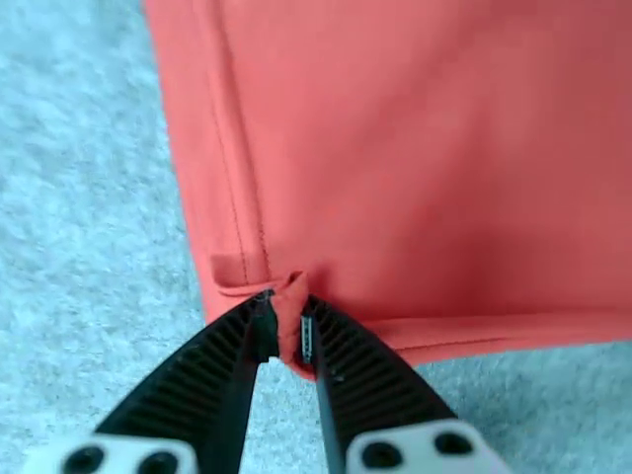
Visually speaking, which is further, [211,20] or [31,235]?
[31,235]

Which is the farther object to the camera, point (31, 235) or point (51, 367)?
point (51, 367)

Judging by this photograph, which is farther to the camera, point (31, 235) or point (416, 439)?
point (31, 235)

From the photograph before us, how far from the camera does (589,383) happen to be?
19.2 cm

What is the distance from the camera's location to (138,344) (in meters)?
0.18

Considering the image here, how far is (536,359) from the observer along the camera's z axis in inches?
7.29

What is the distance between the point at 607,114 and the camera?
0.13 m

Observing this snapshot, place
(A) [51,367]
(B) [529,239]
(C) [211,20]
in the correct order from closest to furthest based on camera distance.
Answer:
(C) [211,20] → (B) [529,239] → (A) [51,367]

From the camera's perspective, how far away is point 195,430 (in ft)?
0.27

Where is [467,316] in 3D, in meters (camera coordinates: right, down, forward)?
(0.058, 0.030, 0.160)

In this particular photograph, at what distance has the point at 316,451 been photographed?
8.15 inches

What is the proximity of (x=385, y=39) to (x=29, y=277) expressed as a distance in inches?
5.86

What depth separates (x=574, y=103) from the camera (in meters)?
0.13

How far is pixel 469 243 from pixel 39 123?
0.14 metres

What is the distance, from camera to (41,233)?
6.24 inches

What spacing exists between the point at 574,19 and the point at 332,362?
0.380ft

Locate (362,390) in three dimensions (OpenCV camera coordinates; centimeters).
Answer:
(1.2, 3.1, 8.9)

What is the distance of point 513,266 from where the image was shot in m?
0.15

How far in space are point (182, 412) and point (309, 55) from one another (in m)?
0.10

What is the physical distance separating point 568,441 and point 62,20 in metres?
0.26

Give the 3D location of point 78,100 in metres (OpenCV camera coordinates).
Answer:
(-0.069, -0.041, 0.139)

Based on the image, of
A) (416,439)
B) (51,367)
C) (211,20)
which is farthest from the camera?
(51,367)

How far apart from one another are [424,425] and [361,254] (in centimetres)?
7.7
